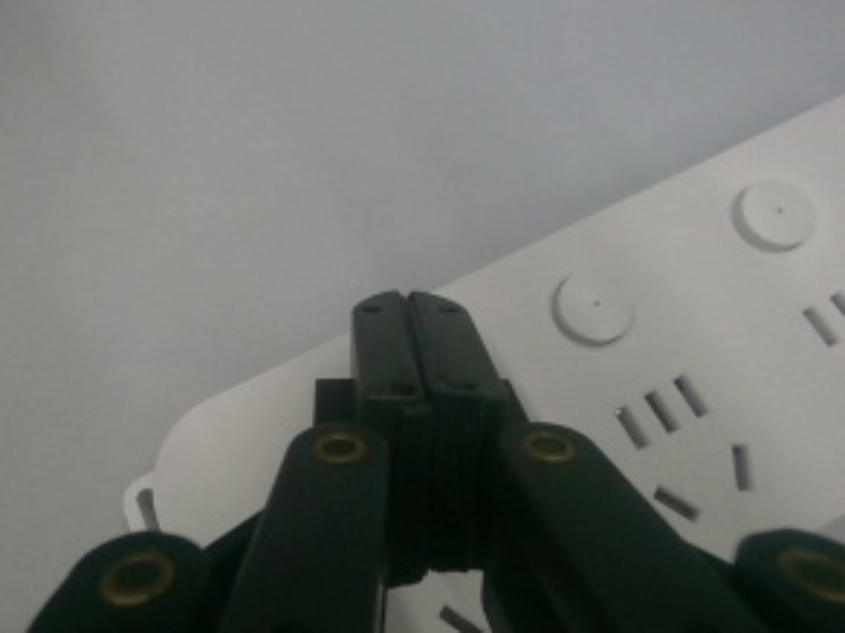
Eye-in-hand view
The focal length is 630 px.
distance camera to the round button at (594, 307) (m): 0.11
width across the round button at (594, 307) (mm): 14
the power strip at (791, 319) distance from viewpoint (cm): 11
